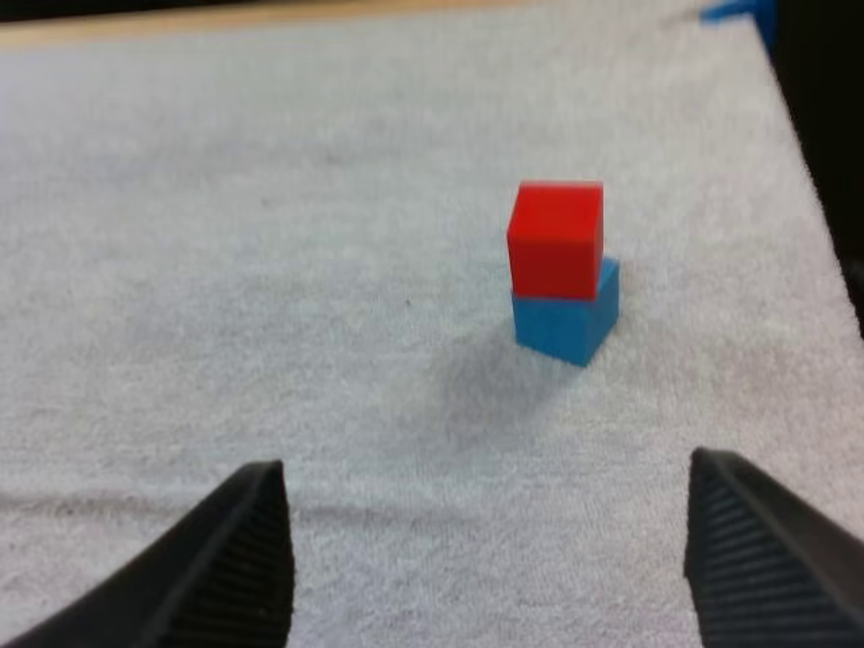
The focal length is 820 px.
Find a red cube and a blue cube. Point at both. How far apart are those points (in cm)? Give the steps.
Red cube: pixel (556, 222), depth ≈ 36.4 cm
Blue cube: pixel (564, 330), depth ≈ 39.1 cm
Gap in the image plane ≈ 4.8 cm
Depth gap = 39.1 − 36.4 = 2.7 cm
Distance = √(gap in the image plane² + depth gap²) = √(4.8² + 2.7²) = 5.5 cm
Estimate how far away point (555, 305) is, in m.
0.384
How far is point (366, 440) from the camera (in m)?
0.386
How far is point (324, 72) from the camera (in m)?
0.630
